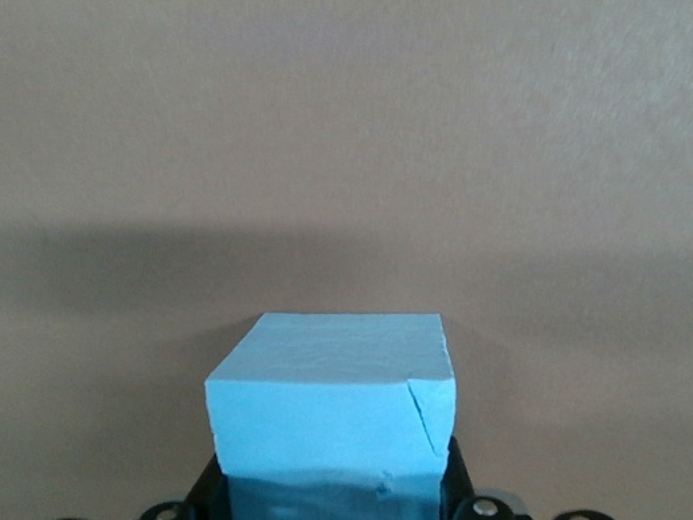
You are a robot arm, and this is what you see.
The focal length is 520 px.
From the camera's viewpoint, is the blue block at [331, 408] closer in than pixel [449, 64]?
Yes.
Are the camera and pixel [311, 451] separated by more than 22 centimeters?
No.
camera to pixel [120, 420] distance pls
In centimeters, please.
Approximately 19.5 centimeters.
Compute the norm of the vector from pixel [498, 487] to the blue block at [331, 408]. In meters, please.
Approximately 0.097 meters.
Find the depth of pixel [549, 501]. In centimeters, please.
Approximately 18.3 centimeters.
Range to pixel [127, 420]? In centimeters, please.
Approximately 19.5 centimeters.
